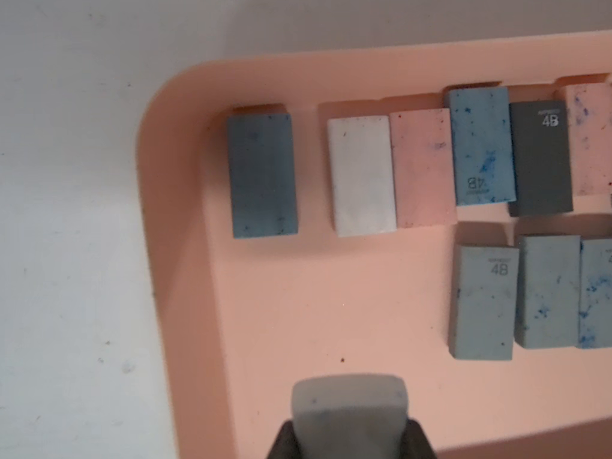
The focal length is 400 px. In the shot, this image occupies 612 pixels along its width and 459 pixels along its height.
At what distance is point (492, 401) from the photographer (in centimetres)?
17.8

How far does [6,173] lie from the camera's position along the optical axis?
0.171 m

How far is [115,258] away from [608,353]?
22.0 centimetres

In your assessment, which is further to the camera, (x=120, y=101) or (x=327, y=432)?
(x=120, y=101)

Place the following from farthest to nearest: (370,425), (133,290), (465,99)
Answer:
(133,290) > (465,99) > (370,425)

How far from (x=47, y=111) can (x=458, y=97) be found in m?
0.162

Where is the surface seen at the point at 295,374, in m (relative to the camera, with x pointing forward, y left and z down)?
(0.177, 0.003, 0.057)

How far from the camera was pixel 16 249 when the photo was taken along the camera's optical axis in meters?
0.174

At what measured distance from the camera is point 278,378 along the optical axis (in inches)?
6.96

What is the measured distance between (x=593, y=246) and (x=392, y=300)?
0.087 meters

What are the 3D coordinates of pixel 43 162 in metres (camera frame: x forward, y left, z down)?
(0.170, 0.102, -0.025)

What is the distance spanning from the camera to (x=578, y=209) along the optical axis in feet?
0.546

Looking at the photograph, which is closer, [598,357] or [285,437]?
[285,437]

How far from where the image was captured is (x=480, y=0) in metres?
0.161

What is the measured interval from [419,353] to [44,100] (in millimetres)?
181

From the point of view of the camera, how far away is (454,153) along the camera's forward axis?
157mm

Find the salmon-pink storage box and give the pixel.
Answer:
(173, 232)

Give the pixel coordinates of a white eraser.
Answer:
[349,456]

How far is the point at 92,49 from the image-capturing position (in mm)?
165
